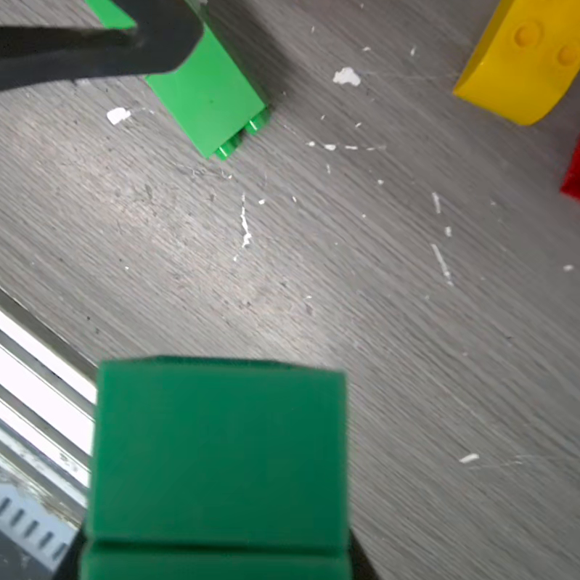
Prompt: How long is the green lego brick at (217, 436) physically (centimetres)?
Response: 3.3 centimeters

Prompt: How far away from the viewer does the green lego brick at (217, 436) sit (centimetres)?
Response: 6.4 centimeters

